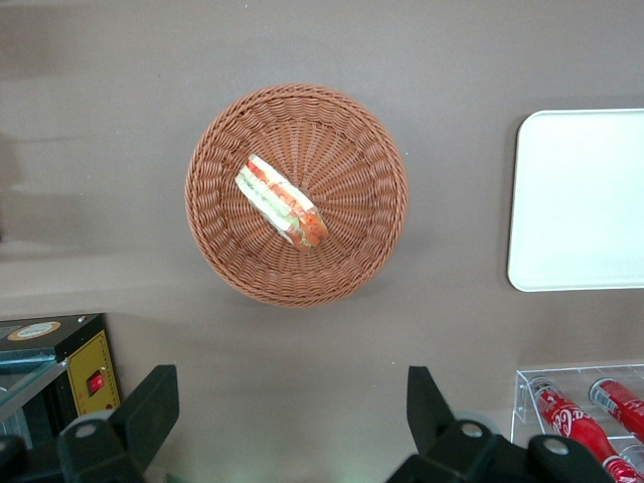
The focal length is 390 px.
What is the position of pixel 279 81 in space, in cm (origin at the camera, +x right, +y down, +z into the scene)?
(-6.2, -22.7, 53.3)

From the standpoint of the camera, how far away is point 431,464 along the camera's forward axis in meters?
0.084

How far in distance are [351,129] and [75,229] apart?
1.401ft

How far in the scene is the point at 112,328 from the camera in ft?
1.987

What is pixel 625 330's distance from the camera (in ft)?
2.039

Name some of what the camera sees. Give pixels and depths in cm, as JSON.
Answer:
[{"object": "basket", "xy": [217, 242], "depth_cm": 54.4}, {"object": "sandwich", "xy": [282, 199], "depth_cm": 46.2}, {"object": "tray", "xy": [584, 201], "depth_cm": 57.4}]

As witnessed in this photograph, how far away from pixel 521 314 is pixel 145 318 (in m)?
0.589

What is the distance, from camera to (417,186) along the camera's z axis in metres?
0.567

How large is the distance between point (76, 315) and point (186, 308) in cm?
16.6

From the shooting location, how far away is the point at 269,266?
0.575 metres

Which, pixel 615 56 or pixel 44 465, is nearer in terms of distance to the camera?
pixel 44 465

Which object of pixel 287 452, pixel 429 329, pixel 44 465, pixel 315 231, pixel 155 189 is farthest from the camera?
pixel 287 452

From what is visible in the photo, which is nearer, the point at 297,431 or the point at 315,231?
the point at 315,231

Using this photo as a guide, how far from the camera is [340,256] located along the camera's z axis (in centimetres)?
57.2

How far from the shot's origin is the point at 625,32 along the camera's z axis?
20.75 inches

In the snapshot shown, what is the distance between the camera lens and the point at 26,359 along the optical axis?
1.547 ft

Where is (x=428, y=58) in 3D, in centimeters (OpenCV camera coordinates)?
(14.1, -25.6, 53.0)

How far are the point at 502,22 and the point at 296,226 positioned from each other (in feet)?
1.301
